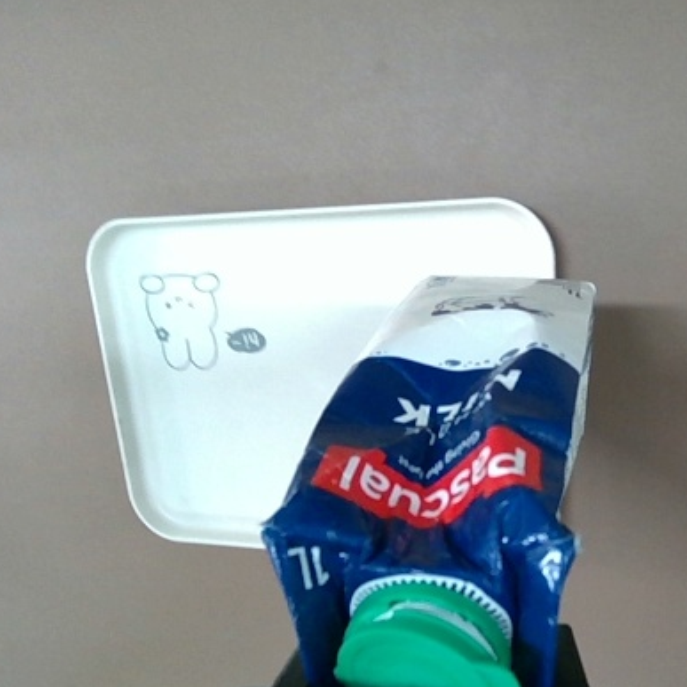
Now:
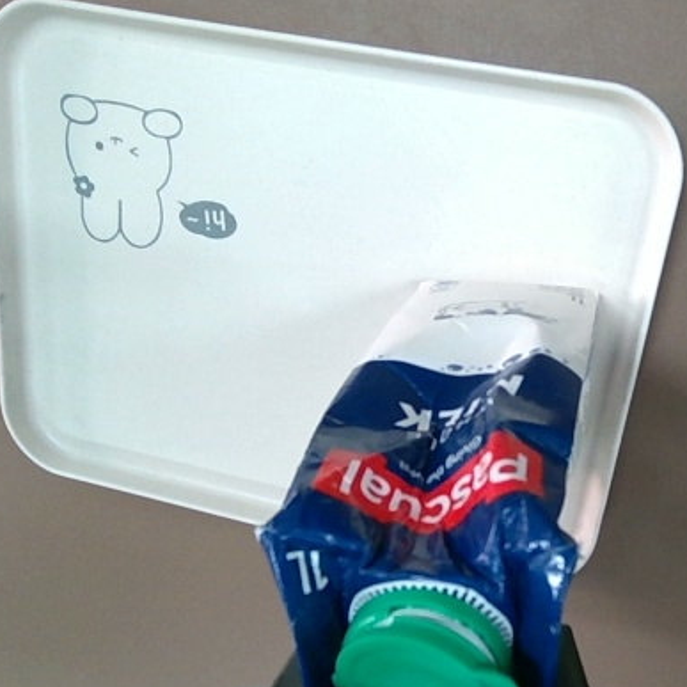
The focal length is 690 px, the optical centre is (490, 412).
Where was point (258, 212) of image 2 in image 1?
[278, 329]
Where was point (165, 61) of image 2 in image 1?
[201, 242]
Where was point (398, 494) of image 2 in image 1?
moved
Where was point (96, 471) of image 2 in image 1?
[200, 534]
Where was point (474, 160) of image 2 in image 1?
[413, 266]
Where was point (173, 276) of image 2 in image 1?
[229, 384]
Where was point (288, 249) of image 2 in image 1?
[302, 350]
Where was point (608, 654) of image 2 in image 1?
[590, 608]
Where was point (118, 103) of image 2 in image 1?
[176, 275]
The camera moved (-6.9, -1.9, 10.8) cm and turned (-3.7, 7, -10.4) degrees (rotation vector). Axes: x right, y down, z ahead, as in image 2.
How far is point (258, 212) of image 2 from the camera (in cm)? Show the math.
In image 1: (278, 329)
Lens distortion: small
With the camera's turn undone = (278, 329) rotated by (3.7, -7, 10.4) degrees = (203, 232)
Disparity in x = 203 − 258 = -55 px
Pixels from centre = 203 − 490 = -287 px
Depth = (focal length × move right − pixels from centre × move ahead) / disparity = (690 × (-6.9) − (-287) × 10.8) / (-55) = (-4761 − (-3099.6)) / (-55) = -1661.4 / (-55) = 30.2 cm
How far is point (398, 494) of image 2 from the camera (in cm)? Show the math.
In image 1: it moved, so can't triangulate
Depth by eye ≈ 12.8 cm
